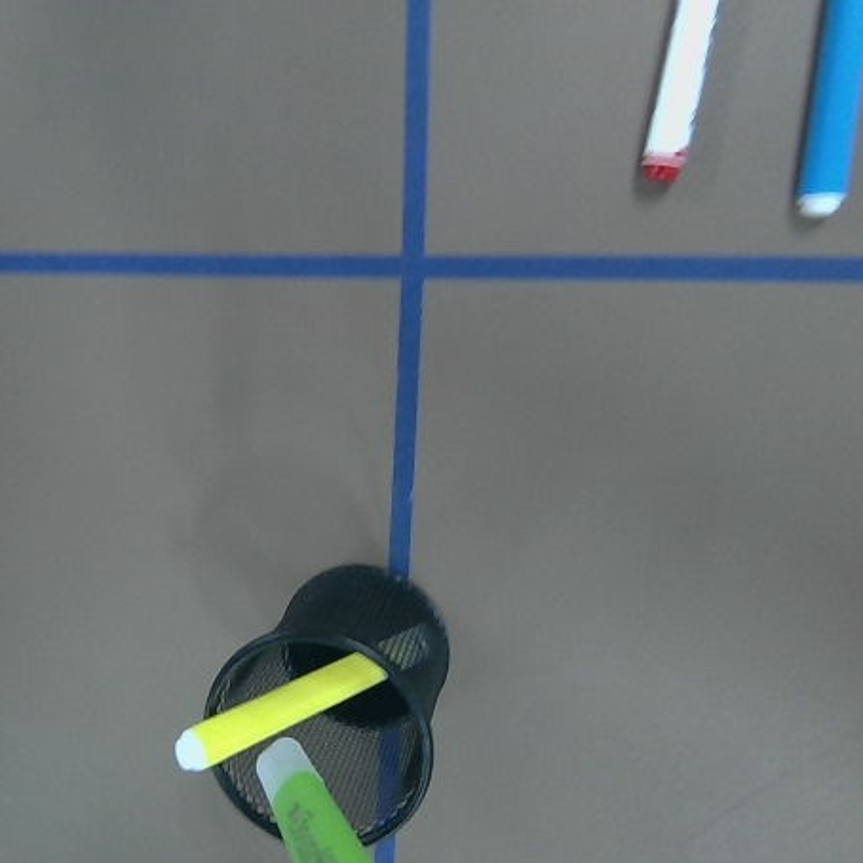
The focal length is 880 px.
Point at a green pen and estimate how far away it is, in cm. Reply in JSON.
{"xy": [322, 844], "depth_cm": 20.5}
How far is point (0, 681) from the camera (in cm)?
46.9
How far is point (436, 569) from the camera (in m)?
0.40
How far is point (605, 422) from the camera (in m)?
0.36
